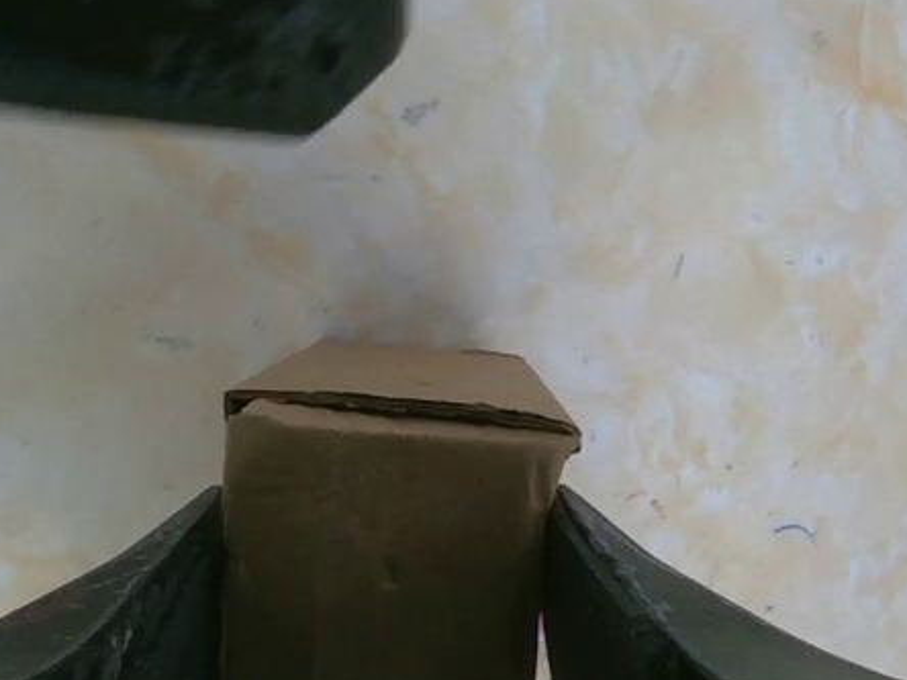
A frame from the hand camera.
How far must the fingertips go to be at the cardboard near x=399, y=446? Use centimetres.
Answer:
2.9 cm.
